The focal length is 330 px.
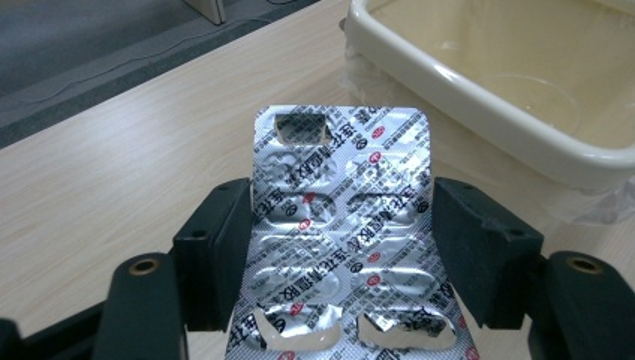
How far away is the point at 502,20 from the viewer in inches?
9.76

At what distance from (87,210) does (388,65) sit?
271 millimetres

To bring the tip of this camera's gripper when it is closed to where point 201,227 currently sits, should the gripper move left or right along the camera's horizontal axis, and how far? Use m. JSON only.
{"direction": "left", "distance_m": 0.035}

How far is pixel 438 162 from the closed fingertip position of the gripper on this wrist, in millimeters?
87

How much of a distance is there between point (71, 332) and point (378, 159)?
0.250 feet

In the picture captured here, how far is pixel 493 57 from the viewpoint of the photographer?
0.268 metres

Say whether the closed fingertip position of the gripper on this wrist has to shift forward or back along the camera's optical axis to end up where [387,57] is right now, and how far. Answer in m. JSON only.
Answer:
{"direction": "forward", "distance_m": 0.049}

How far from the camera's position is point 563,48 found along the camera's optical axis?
23.0 cm

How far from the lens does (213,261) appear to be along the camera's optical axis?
0.066 meters

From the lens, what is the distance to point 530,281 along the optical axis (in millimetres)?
66

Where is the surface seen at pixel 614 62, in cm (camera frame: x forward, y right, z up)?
(21.2, 19.7, 7.7)

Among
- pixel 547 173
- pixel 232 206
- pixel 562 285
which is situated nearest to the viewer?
pixel 562 285

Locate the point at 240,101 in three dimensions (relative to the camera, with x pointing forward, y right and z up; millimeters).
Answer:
(355, -83, 86)

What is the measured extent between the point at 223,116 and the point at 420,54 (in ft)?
0.788

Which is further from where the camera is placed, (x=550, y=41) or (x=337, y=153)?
(x=550, y=41)

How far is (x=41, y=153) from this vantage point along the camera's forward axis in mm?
311

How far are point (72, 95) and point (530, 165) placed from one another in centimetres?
164.0

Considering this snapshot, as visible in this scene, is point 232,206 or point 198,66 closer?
point 232,206

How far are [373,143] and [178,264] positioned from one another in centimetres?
5.6

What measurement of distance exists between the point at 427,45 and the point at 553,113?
114mm

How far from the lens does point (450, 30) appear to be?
0.878 feet

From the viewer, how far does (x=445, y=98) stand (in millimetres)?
148

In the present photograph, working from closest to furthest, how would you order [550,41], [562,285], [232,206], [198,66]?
[562,285], [232,206], [550,41], [198,66]

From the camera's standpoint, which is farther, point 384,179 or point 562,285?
point 384,179

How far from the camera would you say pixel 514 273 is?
0.219 ft

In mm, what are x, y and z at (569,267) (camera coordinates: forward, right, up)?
(62, 49, -17)

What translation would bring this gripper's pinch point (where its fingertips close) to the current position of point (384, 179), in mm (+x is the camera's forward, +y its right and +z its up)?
(-25, 8, 7)
